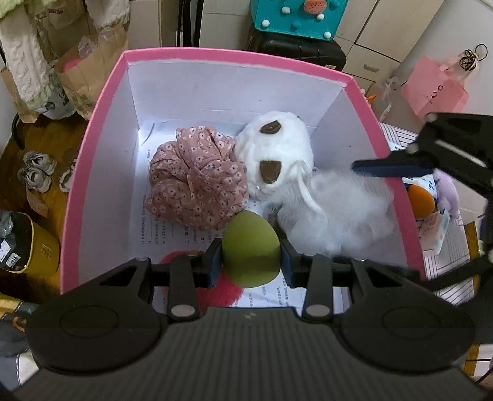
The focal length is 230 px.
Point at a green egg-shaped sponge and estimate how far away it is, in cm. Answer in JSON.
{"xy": [250, 242], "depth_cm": 13.8}
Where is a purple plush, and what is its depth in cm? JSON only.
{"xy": [446, 188], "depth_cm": 27.1}
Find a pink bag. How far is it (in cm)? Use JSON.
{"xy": [425, 87], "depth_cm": 70.8}
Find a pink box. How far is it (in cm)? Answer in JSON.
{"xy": [173, 87], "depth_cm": 17.7}
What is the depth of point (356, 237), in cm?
14.9
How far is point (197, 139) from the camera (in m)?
0.18
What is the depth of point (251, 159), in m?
0.18
